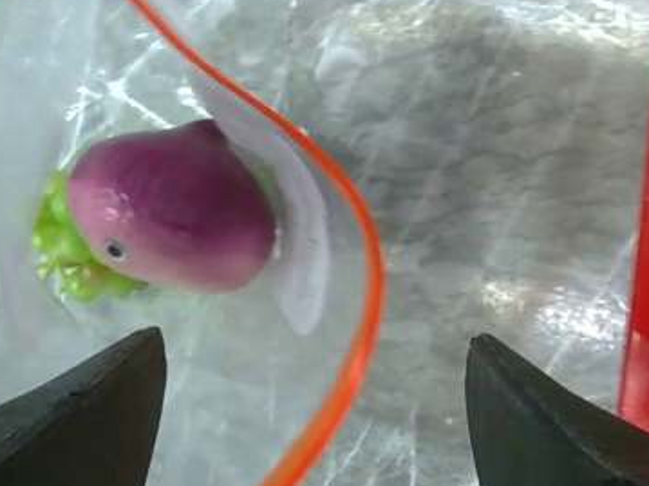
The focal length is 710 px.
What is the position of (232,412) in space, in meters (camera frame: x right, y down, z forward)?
(-0.047, 0.087, 0.363)

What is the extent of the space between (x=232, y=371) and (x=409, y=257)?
0.400 ft

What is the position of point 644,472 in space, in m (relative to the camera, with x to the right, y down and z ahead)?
(0.035, 0.025, 0.076)

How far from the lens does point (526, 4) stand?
9.71 inches

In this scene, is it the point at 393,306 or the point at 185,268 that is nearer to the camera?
the point at 185,268

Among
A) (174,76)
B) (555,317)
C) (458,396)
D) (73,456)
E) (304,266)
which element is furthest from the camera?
(174,76)

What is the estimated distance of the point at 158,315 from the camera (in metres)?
0.384

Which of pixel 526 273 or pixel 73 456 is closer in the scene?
pixel 73 456

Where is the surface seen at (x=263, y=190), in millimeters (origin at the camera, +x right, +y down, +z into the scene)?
(-24, -20, 274)

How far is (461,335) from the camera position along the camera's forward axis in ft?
0.921

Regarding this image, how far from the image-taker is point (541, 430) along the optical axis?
0.094m

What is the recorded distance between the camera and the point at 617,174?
0.238 meters

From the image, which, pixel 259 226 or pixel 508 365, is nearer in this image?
pixel 508 365

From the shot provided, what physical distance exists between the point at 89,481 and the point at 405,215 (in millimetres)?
197

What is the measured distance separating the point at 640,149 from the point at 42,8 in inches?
12.89

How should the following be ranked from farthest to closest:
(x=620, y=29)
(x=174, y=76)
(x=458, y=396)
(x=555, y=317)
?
(x=174, y=76) → (x=458, y=396) → (x=555, y=317) → (x=620, y=29)

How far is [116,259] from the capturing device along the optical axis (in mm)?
253

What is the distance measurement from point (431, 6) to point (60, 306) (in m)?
0.292

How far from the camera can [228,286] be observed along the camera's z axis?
269 mm

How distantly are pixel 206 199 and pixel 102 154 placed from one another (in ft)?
0.136

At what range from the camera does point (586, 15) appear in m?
0.236

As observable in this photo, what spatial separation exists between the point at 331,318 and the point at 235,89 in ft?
0.362

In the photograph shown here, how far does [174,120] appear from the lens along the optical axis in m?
0.354
